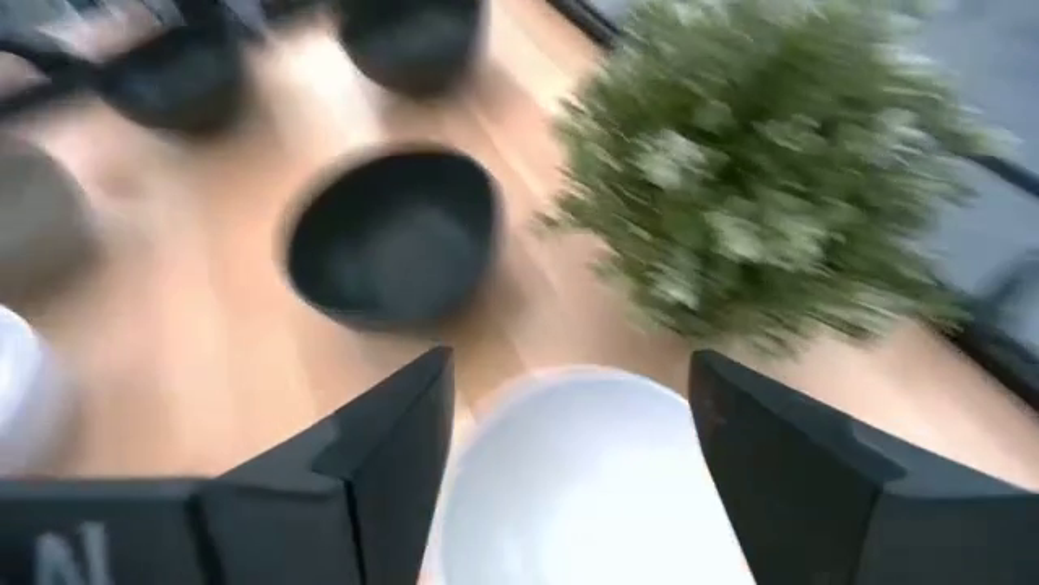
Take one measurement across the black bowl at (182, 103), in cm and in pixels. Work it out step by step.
True size ≈ 14.6 cm
Edge pixels: (98, 79), (244, 79)
Size in pixels = 244 - 98 = 146 px
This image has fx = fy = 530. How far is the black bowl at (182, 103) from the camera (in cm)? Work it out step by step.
Distance = focal length * true size / size in pixels = 530 * 14.6 / 146 = 53.0 cm
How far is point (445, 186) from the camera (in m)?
0.398
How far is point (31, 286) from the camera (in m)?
0.440
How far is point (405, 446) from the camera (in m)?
0.079
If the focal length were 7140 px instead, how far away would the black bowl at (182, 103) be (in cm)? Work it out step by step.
Distance = focal length * true size / size in pixels = 7140 * 14.6 / 146 = 714.0 cm
